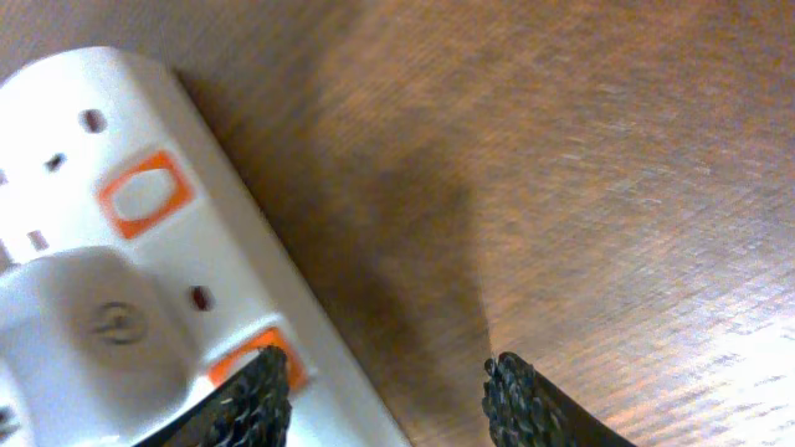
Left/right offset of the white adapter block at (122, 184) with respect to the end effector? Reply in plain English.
7.1 centimetres left.
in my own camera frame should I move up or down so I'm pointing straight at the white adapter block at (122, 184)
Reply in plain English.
Up, in the camera frame.
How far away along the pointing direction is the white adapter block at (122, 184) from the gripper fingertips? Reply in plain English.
2.7 centimetres or so.
